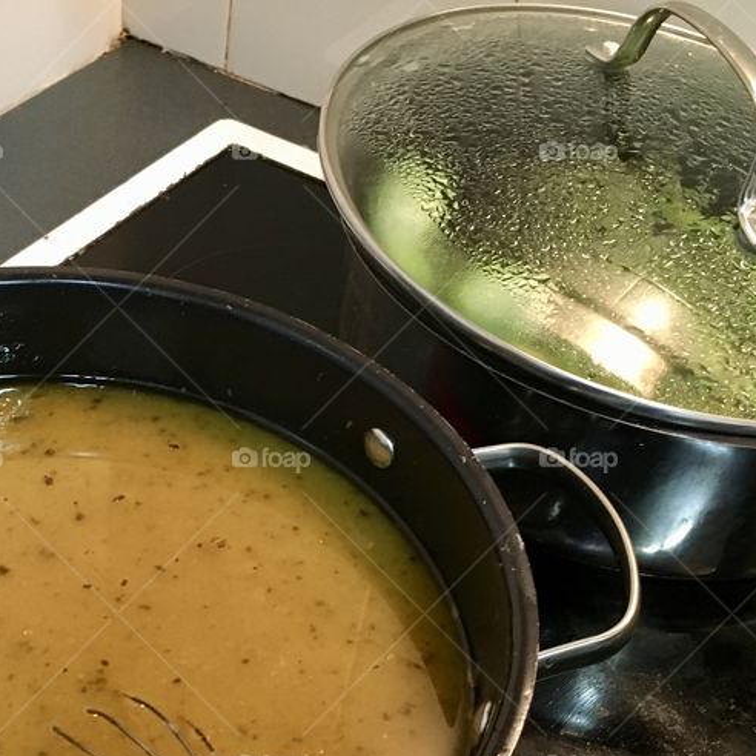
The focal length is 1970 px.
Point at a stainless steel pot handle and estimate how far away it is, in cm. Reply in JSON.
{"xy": [610, 532], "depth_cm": 61.9}
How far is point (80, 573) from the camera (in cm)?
67.2
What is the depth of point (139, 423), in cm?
72.3
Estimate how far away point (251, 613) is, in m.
0.663
